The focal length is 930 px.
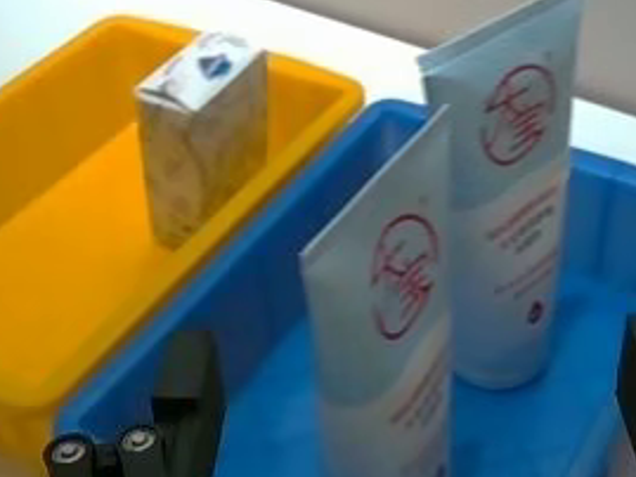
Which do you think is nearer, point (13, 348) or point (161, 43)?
point (13, 348)

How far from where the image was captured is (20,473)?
0.407m

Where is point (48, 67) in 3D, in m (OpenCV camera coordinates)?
(-0.148, -0.095, 0.525)

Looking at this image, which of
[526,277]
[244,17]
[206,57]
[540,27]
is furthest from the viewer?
[244,17]

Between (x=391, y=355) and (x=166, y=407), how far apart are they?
0.115 m

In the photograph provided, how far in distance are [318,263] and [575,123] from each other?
36.2cm

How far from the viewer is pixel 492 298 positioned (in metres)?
0.360

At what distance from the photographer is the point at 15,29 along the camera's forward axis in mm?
692

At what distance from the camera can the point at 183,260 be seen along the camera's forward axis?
391 mm

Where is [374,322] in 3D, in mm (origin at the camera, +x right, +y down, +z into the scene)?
(16, 23, 257)

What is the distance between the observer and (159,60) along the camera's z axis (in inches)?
21.48

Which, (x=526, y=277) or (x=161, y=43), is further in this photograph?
(x=161, y=43)

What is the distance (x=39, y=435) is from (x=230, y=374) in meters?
0.084

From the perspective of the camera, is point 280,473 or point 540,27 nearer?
point 540,27

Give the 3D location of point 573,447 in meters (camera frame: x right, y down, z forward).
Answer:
(0.107, 0.088, 0.382)

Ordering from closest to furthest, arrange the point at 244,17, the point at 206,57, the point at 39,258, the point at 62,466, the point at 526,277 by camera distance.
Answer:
the point at 62,466 < the point at 526,277 < the point at 206,57 < the point at 39,258 < the point at 244,17

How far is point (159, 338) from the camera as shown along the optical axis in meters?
0.363

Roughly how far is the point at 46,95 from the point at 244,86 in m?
0.148

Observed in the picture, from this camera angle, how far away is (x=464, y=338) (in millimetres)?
384

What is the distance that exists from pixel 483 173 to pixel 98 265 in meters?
0.252

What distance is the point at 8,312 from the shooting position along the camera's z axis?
480 mm

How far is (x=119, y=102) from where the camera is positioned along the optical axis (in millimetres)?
564

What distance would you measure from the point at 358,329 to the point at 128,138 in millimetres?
349
